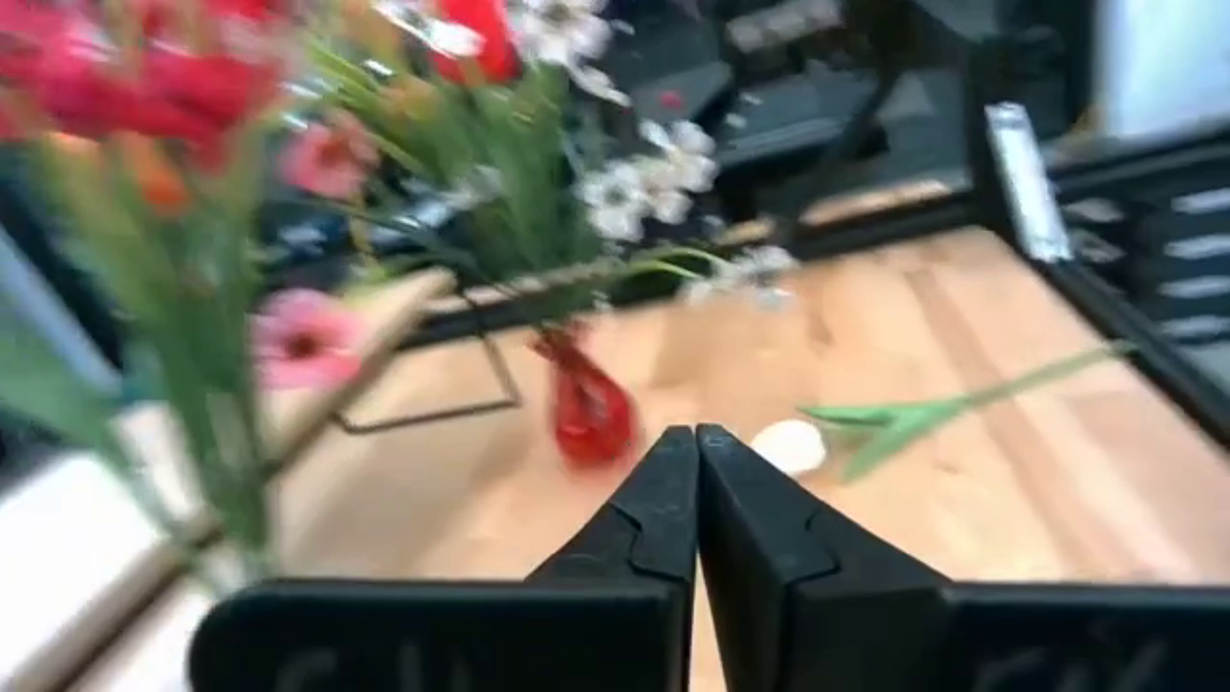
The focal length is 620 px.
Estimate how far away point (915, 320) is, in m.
0.523
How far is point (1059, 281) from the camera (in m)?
0.504
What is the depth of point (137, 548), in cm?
26.9
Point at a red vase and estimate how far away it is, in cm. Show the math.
Location: (590, 406)
Opposite edges: (552, 402), (619, 386)
Apparent size = sqrt((619 - 552)^2 + (402 - 386)^2) = 69 px
Physical size ≈ 5.2 cm
Depth = focal length * physical size / apparent size = 620 * 5.2 / 69 = 46.7 cm
